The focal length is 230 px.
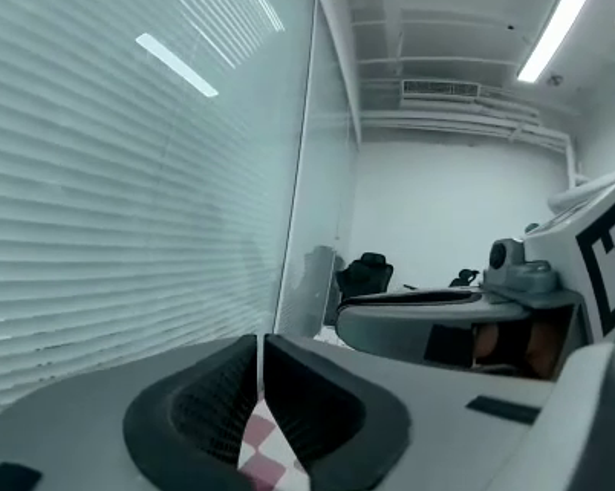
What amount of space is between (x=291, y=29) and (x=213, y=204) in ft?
2.314

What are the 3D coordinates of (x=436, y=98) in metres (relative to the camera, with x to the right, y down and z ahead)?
(1.531, -1.581, 2.208)

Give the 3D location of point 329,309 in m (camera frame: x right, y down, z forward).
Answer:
(0.208, 0.580, 2.100)

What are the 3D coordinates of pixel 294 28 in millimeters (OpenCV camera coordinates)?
(-8, -773, 621)

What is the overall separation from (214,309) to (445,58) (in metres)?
2.790

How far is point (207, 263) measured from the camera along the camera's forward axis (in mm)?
437

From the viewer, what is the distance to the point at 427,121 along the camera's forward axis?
98.66 inches

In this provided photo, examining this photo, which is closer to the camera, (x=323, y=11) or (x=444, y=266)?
(x=323, y=11)

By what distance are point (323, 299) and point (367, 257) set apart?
1377mm

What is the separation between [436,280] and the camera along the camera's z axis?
276.1cm

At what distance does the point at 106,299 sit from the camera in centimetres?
23.8

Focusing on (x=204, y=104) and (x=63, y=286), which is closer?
(x=63, y=286)

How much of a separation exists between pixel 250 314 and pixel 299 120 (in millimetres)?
681

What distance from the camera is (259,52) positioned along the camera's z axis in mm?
462

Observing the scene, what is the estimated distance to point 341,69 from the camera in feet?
4.604

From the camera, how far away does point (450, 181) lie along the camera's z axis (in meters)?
2.720

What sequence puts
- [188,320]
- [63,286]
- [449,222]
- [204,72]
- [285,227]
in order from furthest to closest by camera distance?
[449,222] → [285,227] → [188,320] → [204,72] → [63,286]

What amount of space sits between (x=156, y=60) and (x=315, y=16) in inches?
39.94

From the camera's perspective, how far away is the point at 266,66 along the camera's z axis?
1.661 feet

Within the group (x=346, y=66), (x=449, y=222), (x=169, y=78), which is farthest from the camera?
(x=449, y=222)

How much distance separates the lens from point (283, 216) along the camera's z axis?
761 millimetres

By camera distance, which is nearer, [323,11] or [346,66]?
[323,11]

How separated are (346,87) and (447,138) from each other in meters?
1.910
